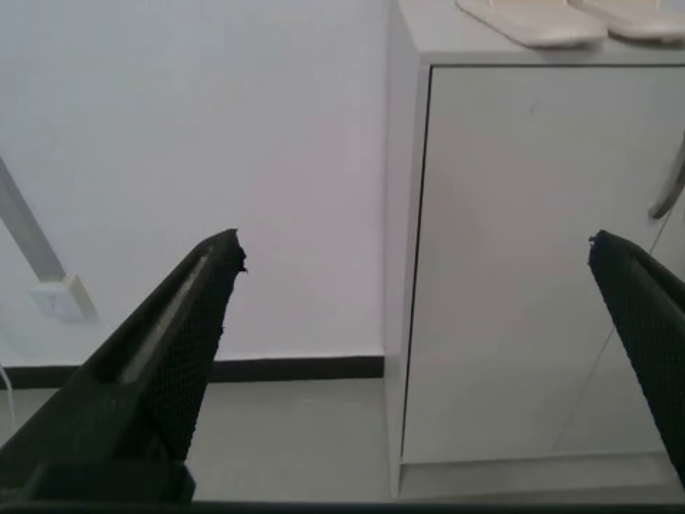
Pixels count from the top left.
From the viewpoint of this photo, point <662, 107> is 31.0 cm away.
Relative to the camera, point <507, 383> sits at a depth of 52.1 cm.
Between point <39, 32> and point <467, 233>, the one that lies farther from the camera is point <39, 32>.
